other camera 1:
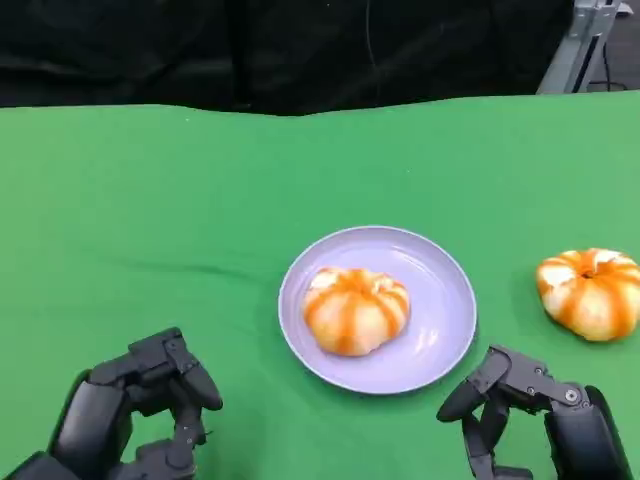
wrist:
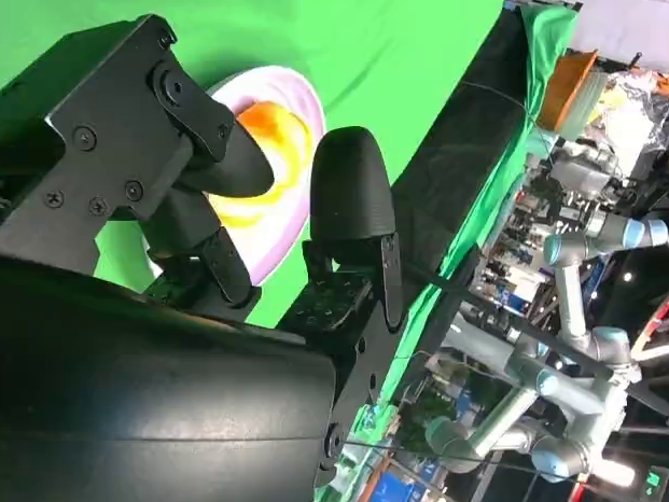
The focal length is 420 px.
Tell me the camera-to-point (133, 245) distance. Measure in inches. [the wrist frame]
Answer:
11.0
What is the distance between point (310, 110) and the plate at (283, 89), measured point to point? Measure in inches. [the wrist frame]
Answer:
1.3
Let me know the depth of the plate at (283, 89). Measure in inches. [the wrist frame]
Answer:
11.9
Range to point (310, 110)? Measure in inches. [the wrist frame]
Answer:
13.0
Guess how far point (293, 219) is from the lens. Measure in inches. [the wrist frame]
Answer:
15.5
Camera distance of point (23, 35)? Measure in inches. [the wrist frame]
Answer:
6.8
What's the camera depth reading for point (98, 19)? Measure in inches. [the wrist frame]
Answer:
7.5
